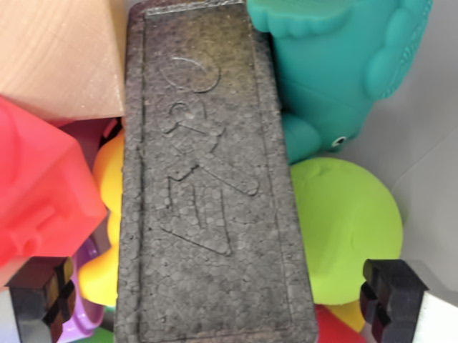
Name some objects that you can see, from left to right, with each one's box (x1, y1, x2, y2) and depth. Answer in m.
- red plastic toy: [0, 98, 106, 265], 0.121 m
- wooden block: [0, 0, 126, 121], 0.123 m
- purple plastic toy: [58, 238, 104, 343], 0.154 m
- yellow plastic toy: [79, 131, 125, 306], 0.151 m
- teal rubber toy: [248, 0, 432, 164], 0.118 m
- lime green ball: [291, 158, 403, 305], 0.129 m
- yellow plastic toy: [326, 300, 365, 332], 0.154 m

